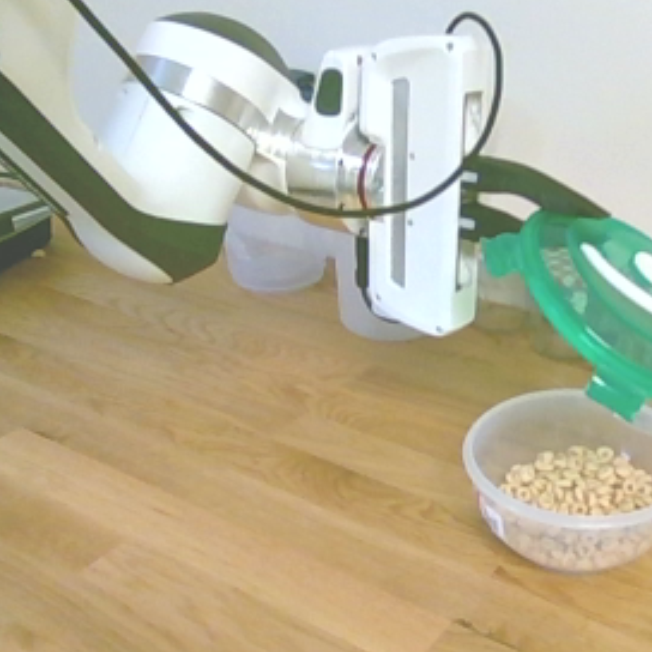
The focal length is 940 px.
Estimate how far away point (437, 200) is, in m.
0.62
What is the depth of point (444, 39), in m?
0.58
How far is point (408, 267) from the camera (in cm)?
65.3
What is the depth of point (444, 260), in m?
0.63
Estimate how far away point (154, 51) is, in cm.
59.1
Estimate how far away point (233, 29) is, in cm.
60.2
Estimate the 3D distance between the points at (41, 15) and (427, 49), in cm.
23.2
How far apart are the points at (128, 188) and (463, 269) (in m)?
0.23
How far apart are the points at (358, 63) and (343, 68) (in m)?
0.01
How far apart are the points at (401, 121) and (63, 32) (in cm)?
22.7
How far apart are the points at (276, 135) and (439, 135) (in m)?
0.12
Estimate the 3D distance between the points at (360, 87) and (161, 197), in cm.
14.7
